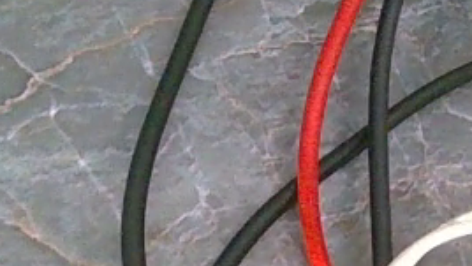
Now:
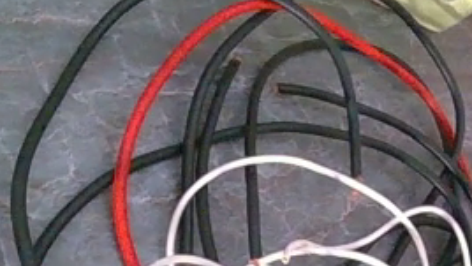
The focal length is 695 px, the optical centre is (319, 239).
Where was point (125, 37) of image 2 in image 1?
out of view
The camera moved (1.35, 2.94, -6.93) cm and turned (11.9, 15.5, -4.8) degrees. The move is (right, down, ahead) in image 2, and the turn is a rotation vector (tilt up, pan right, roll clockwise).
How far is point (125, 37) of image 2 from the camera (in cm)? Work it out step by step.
In image 1: out of view, so can't triangulate
Depth by eye ≈ 19.1 cm
